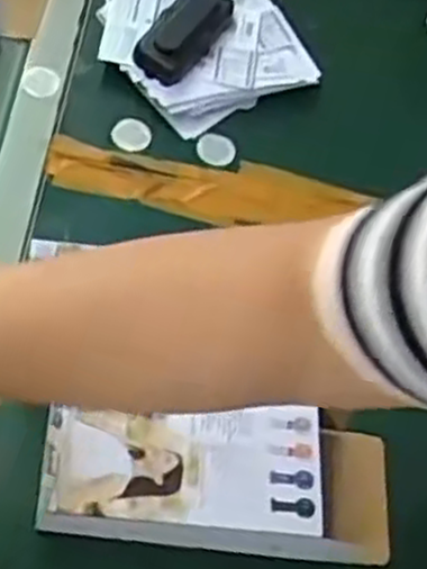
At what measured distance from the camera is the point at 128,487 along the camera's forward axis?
583 mm

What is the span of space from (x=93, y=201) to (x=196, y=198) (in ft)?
0.293

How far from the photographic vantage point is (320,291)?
1.190ft

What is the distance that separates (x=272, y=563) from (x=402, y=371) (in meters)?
0.335

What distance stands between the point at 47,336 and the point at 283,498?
30.0cm

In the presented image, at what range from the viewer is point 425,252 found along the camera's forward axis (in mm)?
342

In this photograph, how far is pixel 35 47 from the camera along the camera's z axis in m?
0.799

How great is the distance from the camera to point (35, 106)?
77.6 centimetres

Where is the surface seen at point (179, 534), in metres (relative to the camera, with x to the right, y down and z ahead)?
(-0.025, 0.174, 0.610)

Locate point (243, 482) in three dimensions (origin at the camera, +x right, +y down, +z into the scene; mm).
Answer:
(19, 135, 604)

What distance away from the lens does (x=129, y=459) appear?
59.0 cm

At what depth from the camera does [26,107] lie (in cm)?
78.6

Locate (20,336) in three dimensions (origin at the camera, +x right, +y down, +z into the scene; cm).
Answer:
(-8.0, 2.2, 35.3)

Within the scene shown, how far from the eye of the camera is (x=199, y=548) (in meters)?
0.624

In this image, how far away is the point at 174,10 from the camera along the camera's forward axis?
78.9 centimetres
